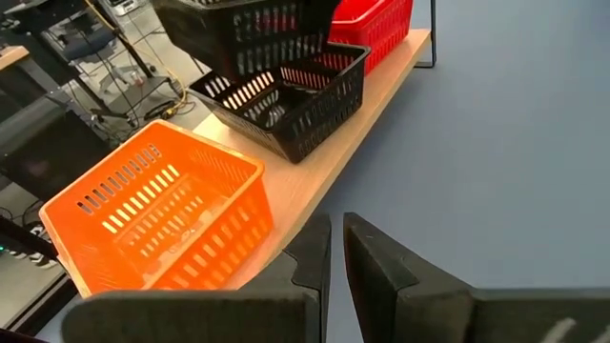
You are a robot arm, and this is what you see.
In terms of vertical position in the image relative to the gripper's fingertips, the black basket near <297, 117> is further up.
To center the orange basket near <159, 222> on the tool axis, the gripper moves 14.1 cm left and 7.7 cm down.
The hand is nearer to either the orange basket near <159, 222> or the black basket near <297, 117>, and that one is the black basket.
